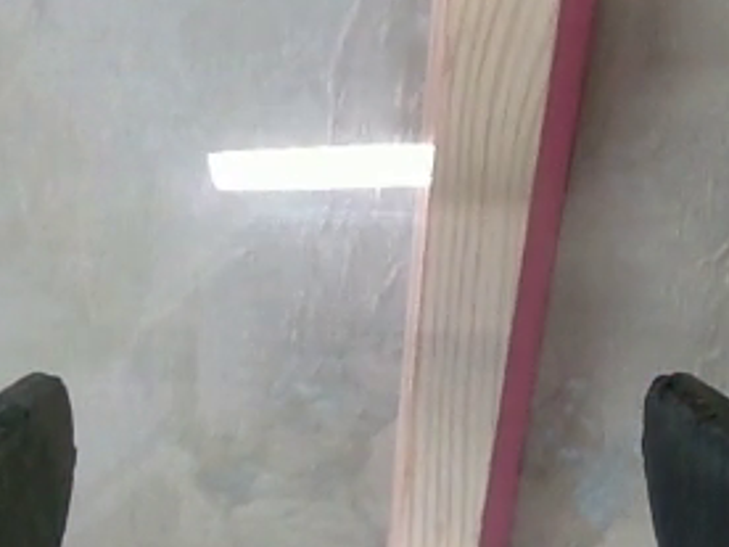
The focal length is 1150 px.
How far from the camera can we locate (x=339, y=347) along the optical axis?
0.681 ft

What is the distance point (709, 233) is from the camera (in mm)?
166

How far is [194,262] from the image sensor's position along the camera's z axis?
213 millimetres

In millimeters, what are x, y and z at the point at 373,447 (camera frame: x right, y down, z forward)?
(2, 33, 217)

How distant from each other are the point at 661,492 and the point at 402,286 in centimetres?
6.6

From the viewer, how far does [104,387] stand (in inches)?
9.50

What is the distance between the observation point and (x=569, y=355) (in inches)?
7.32

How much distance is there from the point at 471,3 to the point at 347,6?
0.079ft

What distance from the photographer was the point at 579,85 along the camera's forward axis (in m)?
0.162

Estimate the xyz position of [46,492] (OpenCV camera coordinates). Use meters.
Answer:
(-0.038, 0.026, 0.136)

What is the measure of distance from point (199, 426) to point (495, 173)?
0.097 meters

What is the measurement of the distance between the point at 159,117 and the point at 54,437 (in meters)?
0.076

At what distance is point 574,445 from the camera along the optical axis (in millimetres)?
195

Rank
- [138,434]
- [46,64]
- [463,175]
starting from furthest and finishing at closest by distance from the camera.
[138,434] > [46,64] > [463,175]

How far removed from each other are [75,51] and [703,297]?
0.372 feet

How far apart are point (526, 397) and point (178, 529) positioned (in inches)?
3.91

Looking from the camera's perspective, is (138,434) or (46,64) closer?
(46,64)

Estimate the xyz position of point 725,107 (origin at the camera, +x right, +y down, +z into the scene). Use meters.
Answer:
(0.049, -0.023, 0.156)

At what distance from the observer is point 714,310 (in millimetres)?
171

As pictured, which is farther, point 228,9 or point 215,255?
point 215,255

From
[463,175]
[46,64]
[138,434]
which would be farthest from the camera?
[138,434]

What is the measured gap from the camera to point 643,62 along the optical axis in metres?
0.157

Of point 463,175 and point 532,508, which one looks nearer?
point 463,175
